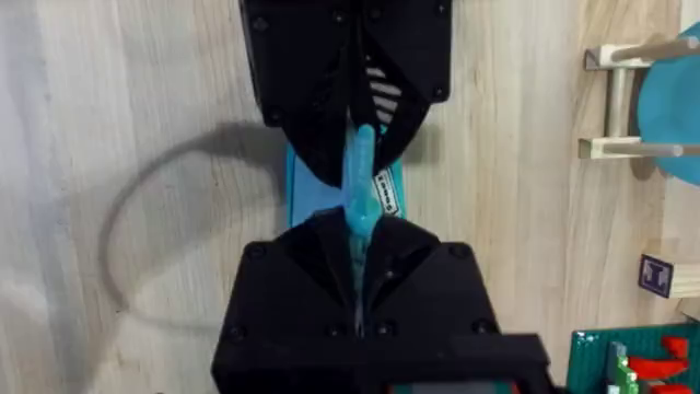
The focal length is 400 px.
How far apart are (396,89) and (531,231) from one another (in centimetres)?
19.9

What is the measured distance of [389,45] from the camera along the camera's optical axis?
169mm

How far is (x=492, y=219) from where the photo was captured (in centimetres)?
31.5

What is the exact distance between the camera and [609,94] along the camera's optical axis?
0.314 metres

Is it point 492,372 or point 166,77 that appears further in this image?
point 166,77

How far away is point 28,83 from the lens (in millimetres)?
246

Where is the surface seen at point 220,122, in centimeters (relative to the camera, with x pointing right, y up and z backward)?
(-9.0, 4.6, -26.9)

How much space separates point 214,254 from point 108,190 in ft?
0.262

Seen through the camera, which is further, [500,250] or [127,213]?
[500,250]

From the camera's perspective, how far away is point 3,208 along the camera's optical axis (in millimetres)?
254

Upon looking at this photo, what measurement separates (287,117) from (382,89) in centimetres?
5.0

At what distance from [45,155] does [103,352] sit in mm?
140

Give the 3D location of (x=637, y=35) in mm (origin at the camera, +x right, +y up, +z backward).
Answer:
(220, 121, -312)

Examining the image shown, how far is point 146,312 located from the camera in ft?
0.918

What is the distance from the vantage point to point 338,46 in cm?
16.2

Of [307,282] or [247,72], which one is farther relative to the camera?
[247,72]

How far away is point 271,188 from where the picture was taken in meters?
0.281
